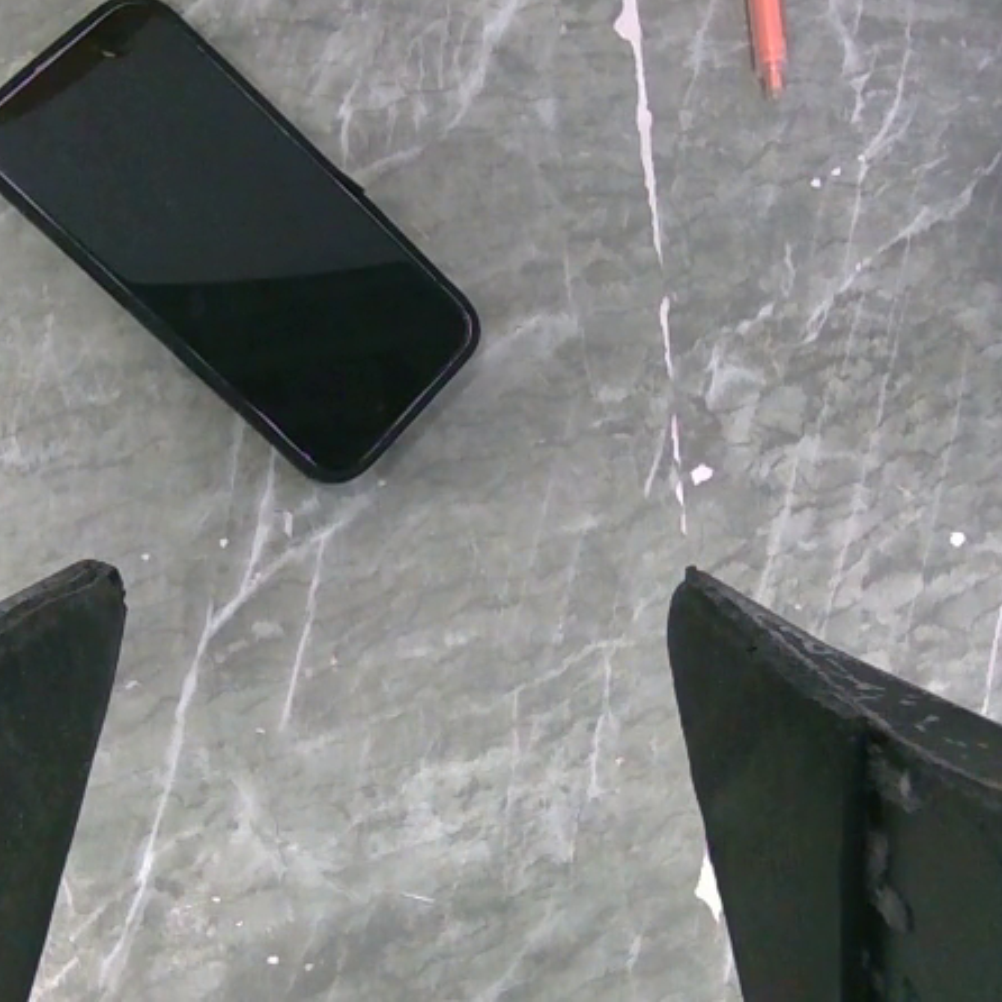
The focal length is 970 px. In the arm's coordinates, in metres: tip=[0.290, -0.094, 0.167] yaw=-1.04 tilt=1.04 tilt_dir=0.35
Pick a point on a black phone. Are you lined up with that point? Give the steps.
Black phone: at (135, 147)
Where the gripper would land, going straight down: (269, 587)
Gap right in the picture ~ -0.045 m
Gap up in the picture ~ 0.129 m
Picture right, in the arm's axes = (cos(yaw), sin(yaw)) = (cos(-1.04), sin(-1.04)) = (0.506, -0.862)
Picture up, in the arm's axes = (-sin(yaw), cos(yaw)) = (0.862, 0.506)
Move = gap right * picture right + gap up * picture up = -0.045 * (0.506, -0.862) + 0.129 * (0.862, 0.506) = (0.088, 0.104) m
New position = tip + move = (0.290, -0.094) + (0.088, 0.104) = (0.378, 0.010) m
Length of the move = sqrt(0.088**2 + 0.104**2) = 0.136 m
Lined up (within 0.02 m)? 0.136 >= 0.02, so no
